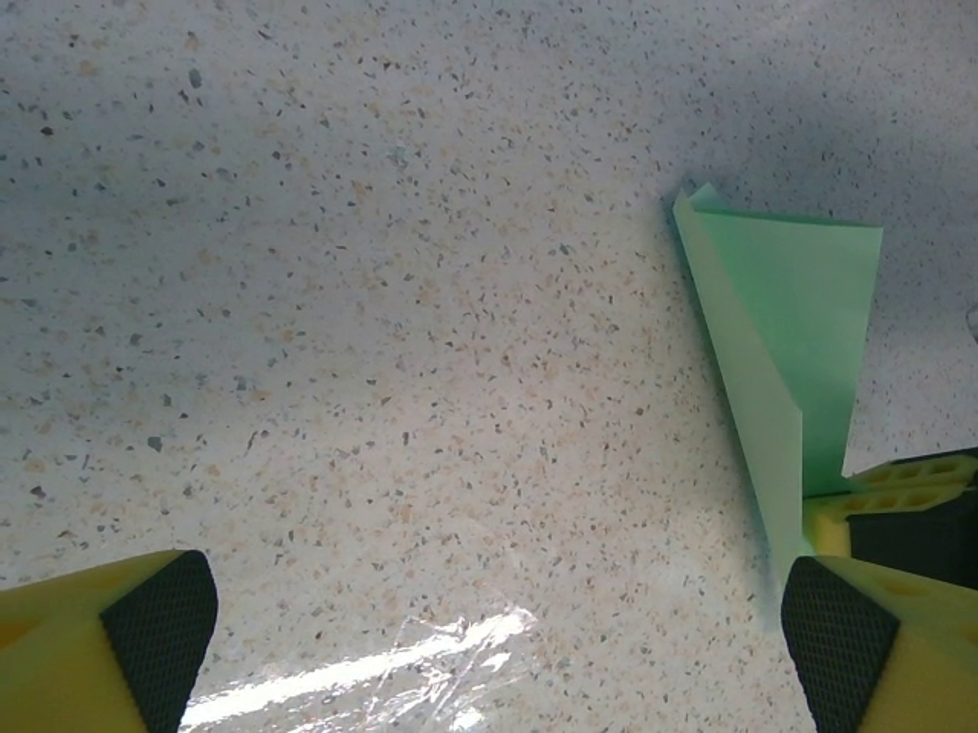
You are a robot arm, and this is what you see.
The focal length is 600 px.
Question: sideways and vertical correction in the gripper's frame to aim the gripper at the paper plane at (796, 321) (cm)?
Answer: Move 14.0 centimetres right and 3.5 centimetres down.

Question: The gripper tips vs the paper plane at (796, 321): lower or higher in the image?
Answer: The gripper tips are lower in the image.

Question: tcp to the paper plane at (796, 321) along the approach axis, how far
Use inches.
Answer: Approximately 7.6 inches.

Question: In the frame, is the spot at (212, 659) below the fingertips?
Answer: Yes.

